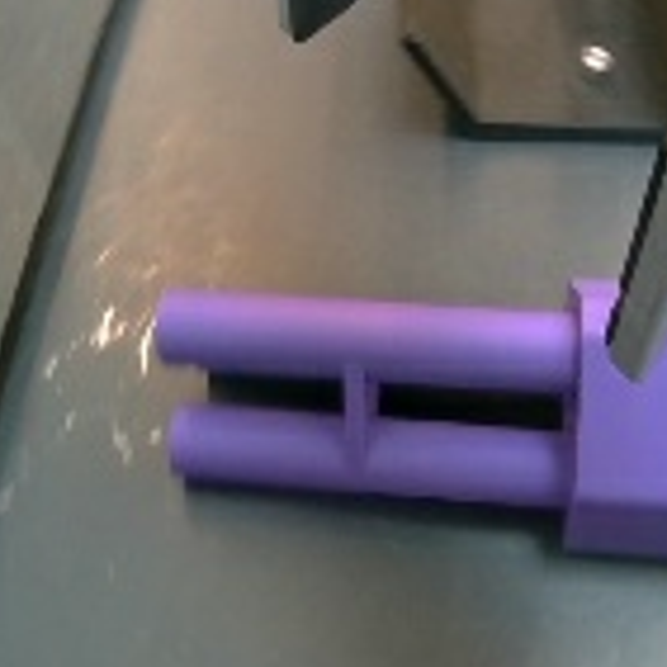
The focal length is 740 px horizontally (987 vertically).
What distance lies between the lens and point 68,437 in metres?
0.23

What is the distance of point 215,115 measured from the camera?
0.29m

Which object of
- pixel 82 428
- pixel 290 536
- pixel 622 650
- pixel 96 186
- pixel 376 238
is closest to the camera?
pixel 622 650

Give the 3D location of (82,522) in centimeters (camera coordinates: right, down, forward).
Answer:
(-7.0, 4.0, 21.9)

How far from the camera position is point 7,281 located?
24.2 centimetres

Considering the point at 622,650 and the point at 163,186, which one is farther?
the point at 163,186

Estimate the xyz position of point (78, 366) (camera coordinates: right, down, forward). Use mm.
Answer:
(-79, 8, 243)

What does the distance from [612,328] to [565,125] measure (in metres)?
0.15

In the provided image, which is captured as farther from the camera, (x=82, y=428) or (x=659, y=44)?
(x=659, y=44)

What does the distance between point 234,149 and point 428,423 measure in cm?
12.0

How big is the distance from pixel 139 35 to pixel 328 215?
112 millimetres

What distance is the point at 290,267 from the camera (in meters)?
0.25

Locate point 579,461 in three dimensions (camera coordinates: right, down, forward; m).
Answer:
(0.061, 0.024, 0.178)

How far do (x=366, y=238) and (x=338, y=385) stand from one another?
0.149 feet

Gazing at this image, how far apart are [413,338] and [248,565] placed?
67 millimetres

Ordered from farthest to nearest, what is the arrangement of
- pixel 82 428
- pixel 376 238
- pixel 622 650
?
pixel 376 238 → pixel 82 428 → pixel 622 650

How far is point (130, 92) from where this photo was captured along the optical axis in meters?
0.30

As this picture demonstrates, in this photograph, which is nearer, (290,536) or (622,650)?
(622,650)

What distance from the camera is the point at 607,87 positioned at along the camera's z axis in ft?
0.89

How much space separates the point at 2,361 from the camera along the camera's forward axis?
0.779 feet

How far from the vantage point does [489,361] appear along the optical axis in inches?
7.27

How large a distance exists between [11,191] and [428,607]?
16.6 cm

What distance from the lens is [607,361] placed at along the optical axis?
175 mm
